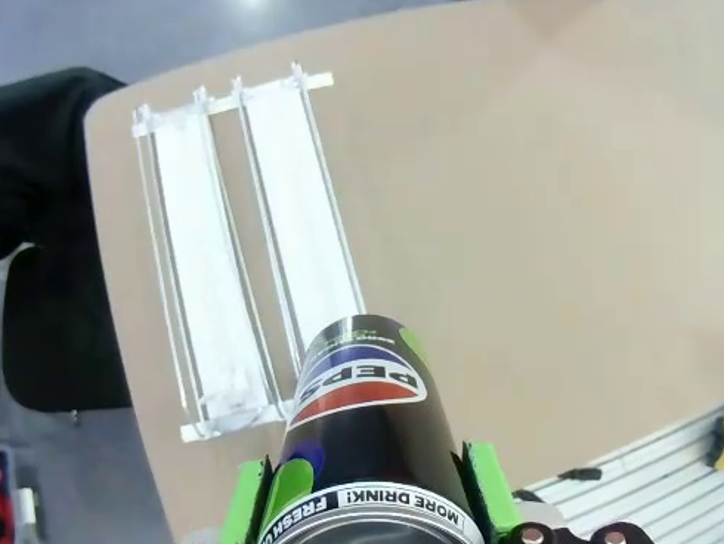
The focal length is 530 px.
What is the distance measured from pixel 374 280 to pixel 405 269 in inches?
1.40

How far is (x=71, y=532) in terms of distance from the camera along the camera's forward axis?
1.31 meters

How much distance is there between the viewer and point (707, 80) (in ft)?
2.15

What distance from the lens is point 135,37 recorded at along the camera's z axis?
164.4 centimetres

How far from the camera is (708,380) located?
0.56 metres

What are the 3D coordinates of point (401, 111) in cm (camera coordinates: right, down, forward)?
(4.6, -19.2, 61.7)

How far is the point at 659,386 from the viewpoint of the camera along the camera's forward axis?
557 mm

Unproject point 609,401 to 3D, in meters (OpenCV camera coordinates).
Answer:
(0.283, 0.142, 0.552)

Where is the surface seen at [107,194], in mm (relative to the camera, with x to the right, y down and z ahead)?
(-303, -99, 587)

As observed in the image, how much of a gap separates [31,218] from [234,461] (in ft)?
2.66

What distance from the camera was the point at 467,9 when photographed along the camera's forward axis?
65.5 cm

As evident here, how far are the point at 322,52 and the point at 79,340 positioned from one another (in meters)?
0.80

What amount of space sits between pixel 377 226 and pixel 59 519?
1.42 m

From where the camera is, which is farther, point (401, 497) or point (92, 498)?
point (92, 498)

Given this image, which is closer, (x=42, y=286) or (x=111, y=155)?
(x=111, y=155)

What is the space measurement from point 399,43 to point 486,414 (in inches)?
18.09

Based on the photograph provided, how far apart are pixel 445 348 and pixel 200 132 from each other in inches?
14.81

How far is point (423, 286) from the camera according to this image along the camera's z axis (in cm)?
57.3

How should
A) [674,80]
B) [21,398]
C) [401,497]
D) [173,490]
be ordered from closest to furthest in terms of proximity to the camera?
[401,497] < [173,490] < [674,80] < [21,398]

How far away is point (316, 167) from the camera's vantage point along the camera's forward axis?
0.59m

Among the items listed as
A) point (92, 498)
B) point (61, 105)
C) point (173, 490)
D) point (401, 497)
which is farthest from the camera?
point (92, 498)

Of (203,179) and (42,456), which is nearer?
(203,179)

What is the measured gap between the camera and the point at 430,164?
60.4cm
